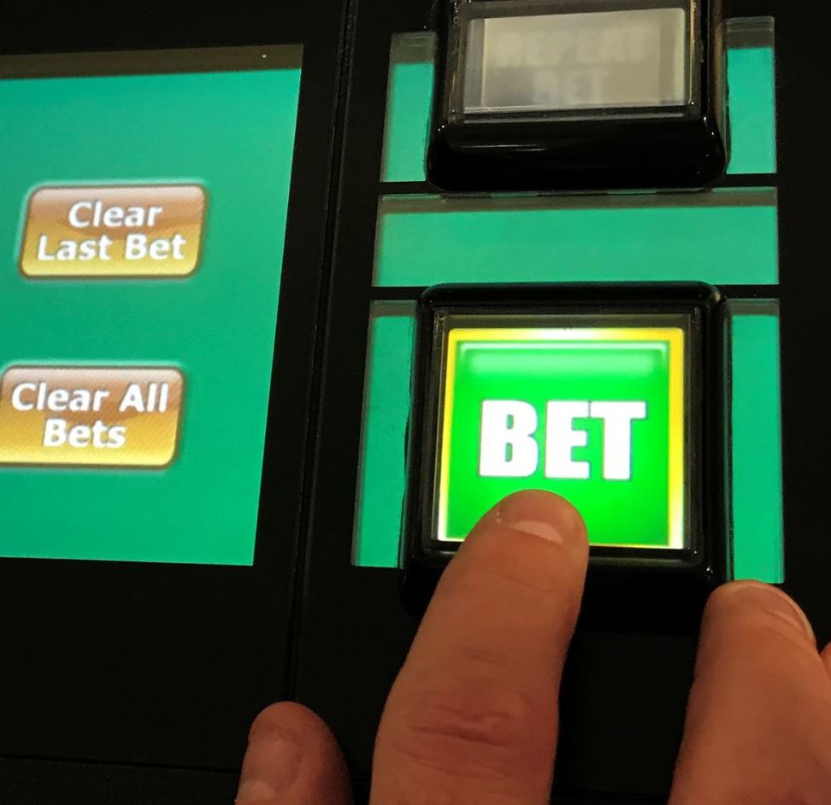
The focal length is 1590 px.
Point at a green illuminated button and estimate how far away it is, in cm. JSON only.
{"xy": [576, 429], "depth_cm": 19.8}
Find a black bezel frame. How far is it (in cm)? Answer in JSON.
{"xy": [594, 306], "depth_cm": 20.2}
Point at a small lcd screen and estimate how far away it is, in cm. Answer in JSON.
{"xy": [567, 423], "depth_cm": 19.8}
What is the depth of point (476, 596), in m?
0.192
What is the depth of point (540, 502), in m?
0.193
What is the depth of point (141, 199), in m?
0.221
